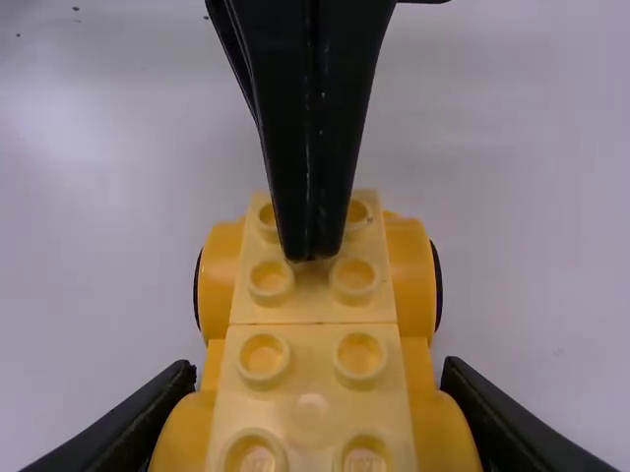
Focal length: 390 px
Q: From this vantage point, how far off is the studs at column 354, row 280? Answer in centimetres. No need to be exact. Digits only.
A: 8
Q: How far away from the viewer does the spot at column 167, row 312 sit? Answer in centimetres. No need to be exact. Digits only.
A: 12
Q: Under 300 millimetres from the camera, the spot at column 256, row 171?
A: Yep
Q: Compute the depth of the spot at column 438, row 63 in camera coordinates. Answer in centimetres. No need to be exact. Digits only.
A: 21
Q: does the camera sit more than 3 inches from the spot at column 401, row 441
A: Nope
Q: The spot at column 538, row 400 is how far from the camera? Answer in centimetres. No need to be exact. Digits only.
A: 10
